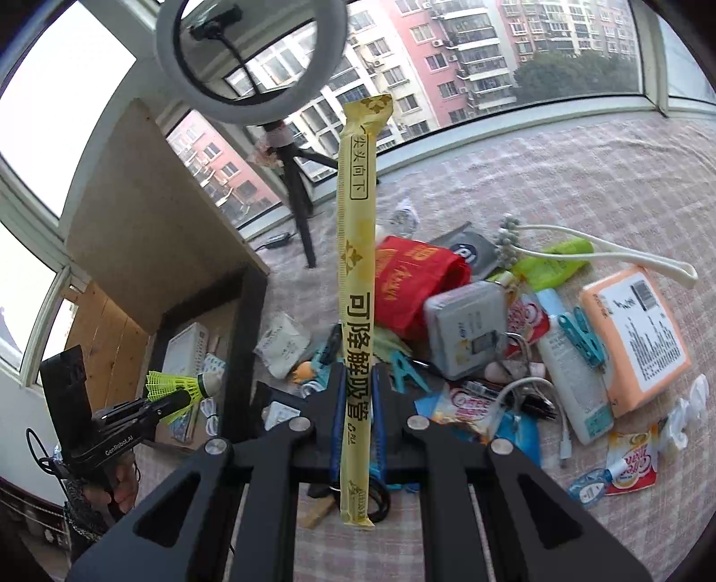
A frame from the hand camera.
The camera is separated from the spot at <443, 212> by 34.9 cm.
In the real scene, the spot at <256, 403> and the spot at <443, 212> are separated by 35.8 cm, point to point.
The depth at the spot at <162, 255> is 44.5 cm.
